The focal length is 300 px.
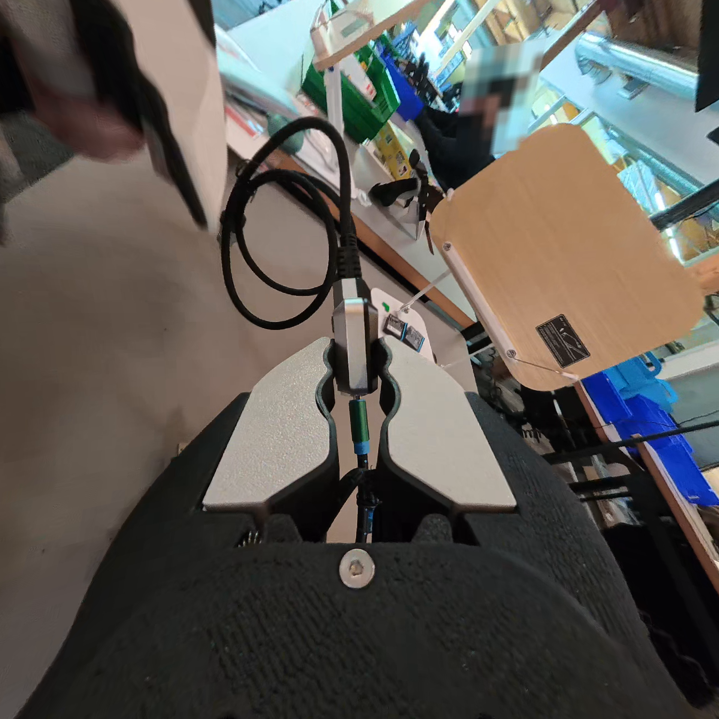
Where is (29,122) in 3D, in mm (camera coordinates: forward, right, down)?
(275, -301, -216)

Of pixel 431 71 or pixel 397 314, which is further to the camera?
pixel 431 71

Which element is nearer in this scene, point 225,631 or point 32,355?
point 225,631

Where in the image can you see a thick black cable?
(272, 249)

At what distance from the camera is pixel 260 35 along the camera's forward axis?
2.151ft

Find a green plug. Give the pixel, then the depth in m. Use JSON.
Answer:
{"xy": [358, 424], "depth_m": 0.129}

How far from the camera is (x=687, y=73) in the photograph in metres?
3.152

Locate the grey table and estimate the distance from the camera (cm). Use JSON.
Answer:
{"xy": [97, 311], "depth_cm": 25.3}

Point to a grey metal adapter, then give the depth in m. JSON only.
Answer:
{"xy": [354, 350], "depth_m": 0.119}

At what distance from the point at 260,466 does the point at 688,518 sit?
5.651 ft

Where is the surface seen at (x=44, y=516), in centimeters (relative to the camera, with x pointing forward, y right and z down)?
(18.4, -19.3, 9.6)

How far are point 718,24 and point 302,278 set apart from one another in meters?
0.707

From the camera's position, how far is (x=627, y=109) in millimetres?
4313

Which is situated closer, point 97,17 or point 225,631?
point 225,631

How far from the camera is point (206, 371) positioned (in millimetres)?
294

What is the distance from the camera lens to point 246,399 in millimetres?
91

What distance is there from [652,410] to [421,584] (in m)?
2.199

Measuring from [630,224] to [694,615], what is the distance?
1.430 meters

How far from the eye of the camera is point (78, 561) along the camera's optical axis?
186 millimetres

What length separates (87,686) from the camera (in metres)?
0.039

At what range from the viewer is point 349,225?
13.4 centimetres
